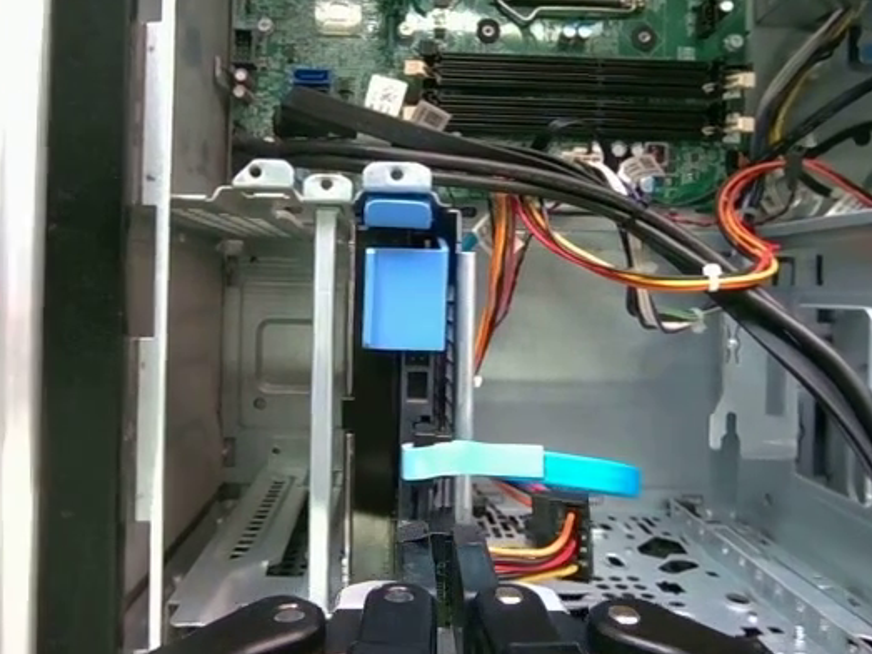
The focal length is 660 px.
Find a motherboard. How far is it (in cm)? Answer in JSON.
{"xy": [486, 9], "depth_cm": 31.2}
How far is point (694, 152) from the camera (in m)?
0.315
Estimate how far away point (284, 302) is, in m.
0.323
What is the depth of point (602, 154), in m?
0.301
